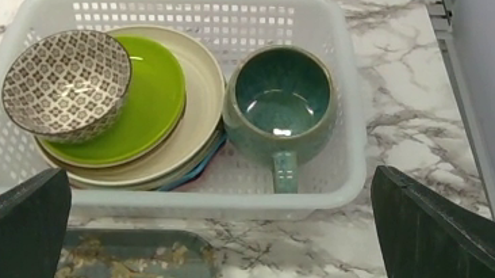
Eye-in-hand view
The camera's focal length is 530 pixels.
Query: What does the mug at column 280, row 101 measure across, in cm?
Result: Probably around 10 centimeters.
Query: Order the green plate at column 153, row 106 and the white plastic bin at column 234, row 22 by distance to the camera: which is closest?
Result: Pretty sure it's the green plate.
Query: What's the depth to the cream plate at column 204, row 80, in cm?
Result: 55 centimeters, roughly.
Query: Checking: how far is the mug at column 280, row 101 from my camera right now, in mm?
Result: It's about 513 millimeters away.
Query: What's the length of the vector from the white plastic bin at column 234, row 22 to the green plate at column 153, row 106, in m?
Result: Roughly 0.15 meters.
